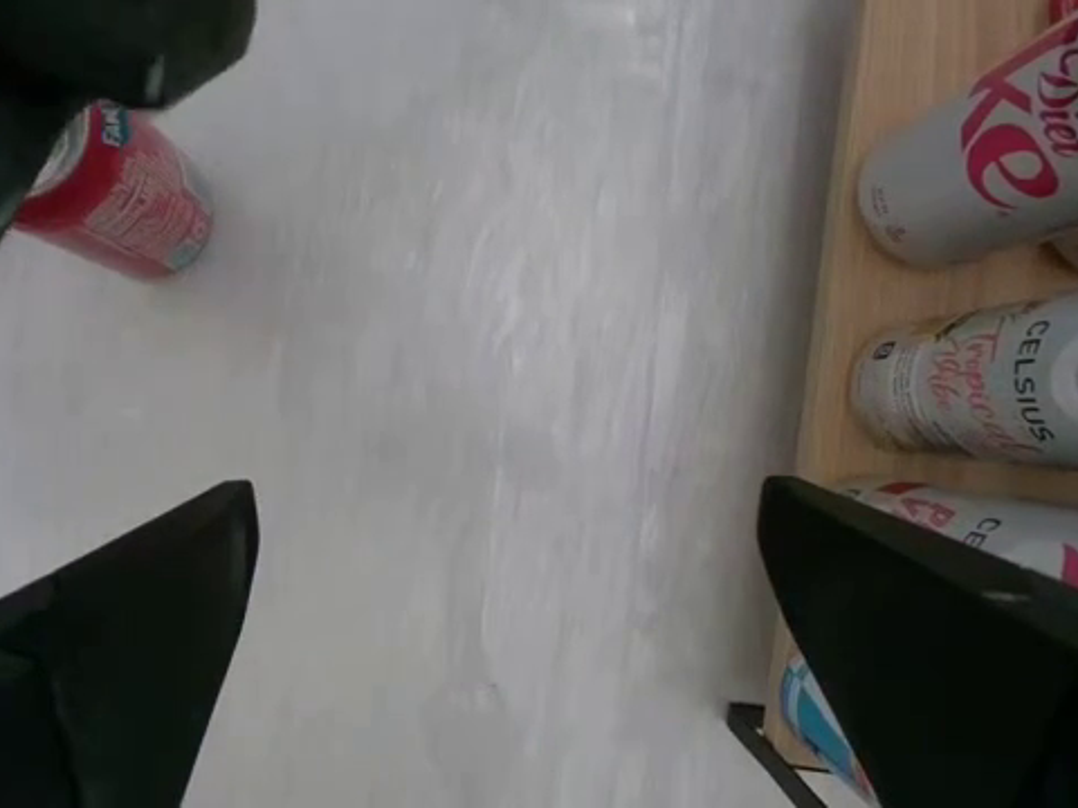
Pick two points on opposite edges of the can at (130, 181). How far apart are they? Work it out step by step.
Physical size ≈ 5.7 cm
Edges: (99, 261), (152, 127)
Size in the image = √((152 - 99)² + (261 - 127)²) = 144 px
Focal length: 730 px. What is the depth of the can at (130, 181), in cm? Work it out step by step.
Depth = focal length × physical size / size in the image = 730 × 5.7 / 144 = 28.9 cm
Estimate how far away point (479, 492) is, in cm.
36.1
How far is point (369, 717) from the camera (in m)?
0.358
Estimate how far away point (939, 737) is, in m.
0.075
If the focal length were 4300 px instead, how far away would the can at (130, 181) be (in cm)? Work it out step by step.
Depth = focal length × physical size / size in the image = 4300 × 5.7 / 144 = 170.2 cm
